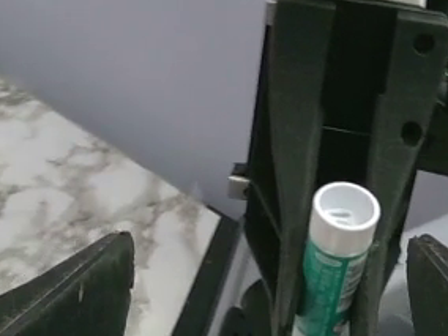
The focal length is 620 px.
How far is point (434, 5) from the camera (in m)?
0.302
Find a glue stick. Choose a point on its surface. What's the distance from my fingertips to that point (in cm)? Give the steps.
Where the fingertips would meet: at (267, 248), depth ≈ 14.9 cm
Glue stick: at (344, 209), depth ≈ 18.4 cm
Forward = object depth - fingertip depth = 18.4 - 14.9 = 3.5 cm
Right of the fingertips ≈ 2.1 cm
Down from the fingertips ≈ -0.7 cm
Total distance = √(forward² + right² + down²) = √(3.5² + 2.1² + (-0.7)²) = 4.1 cm
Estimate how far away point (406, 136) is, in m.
0.227
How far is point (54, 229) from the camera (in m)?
0.606
